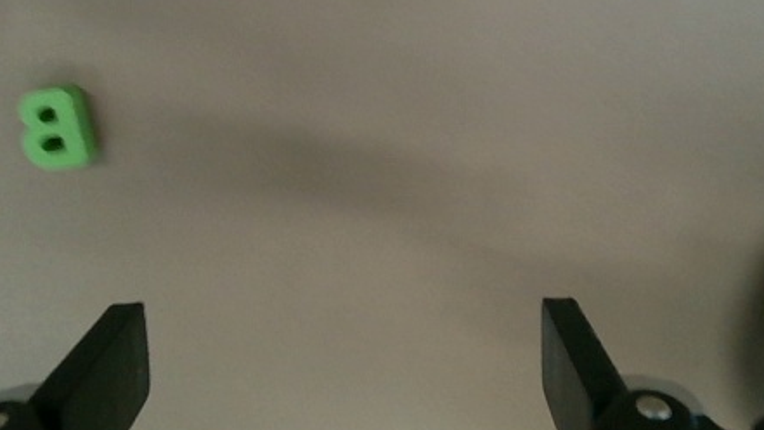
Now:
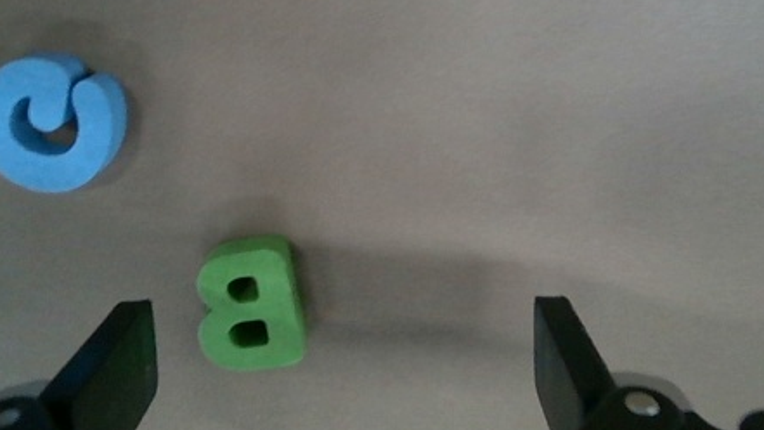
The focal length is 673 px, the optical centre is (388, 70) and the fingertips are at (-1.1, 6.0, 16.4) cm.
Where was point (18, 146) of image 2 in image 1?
out of view
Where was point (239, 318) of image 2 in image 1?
[46, 133]
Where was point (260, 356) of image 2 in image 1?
[59, 159]
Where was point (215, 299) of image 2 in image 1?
[29, 119]
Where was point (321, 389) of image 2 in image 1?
[107, 188]
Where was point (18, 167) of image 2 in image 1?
out of view
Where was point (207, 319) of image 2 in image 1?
[24, 132]
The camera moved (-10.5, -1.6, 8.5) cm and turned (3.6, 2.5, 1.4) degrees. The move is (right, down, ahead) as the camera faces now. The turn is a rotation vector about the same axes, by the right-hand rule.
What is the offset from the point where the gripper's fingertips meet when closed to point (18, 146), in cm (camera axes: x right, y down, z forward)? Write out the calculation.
Match in image 1: out of view, so can't triangulate
Depth ≈ 15.5 cm
Right of the camera = (x − centre x) × depth ÷ focal length = (18 − 388) × 15.5 ÷ 673 = -8.5 cm
Down from the camera = (y − centre y) × depth ÷ focal length = (146 − 70) × 15.5 ÷ 673 = 1.8 cm
From the fingertips = (right, down, depth) − fingertips = (-8.5, 1.8, 15.5) − (-1.1, 6.0, 16.4) = (-7.4, -4.2, -0.9) cm
Between the fingers? no
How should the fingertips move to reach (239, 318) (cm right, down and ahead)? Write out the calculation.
Match in image 1: (46, 133)
Lens distortion: small
Corrected for the turn = (46, 133) rotated by (-3.6, -2.5, -1.4) degrees = (7, 187)
Shift in x = 7 − 239 = -232 px
Pixels from centre = 7 − 388 = -381 px
Depth = (focal length × move right − pixels from centre × move ahead) ÷ shift = (673 × (-10.5) − (-381) × 8.5) ÷ (-232) = (-7066.5 − (-3238.5)) ÷ (-232) = -3828 ÷ (-232) = 16.5 cm
Right of the camera = (x − centre x) × depth ÷ focal length = (239 − 388) × 16.5 ÷ 673 = -3.7 cm
Down from the camera = (y − centre y) × depth ÷ focal length = (318 − 70) × 16.5 ÷ 673 = 6.1 cm
From the fingertips = (right, down, depth) − fingertips = (-3.7, 6.1, 16.5) − (-1.1, 6.0, 16.4) = (-2.6, 0.1, 0.1) cm
Between the fingers? maybe
